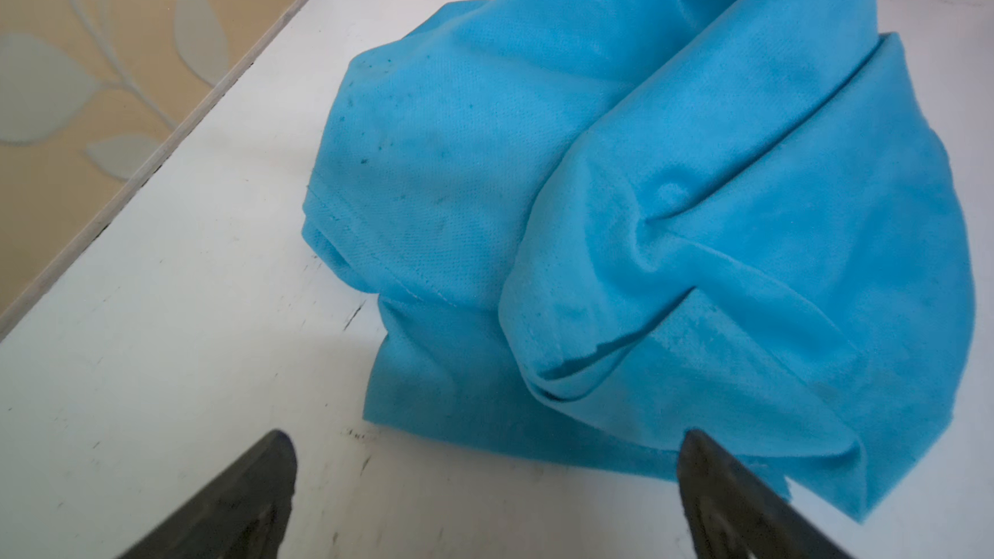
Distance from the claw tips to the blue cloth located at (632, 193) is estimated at 3.6 inches.
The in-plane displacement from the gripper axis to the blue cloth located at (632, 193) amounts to 2.1 inches right and 1.5 inches up.
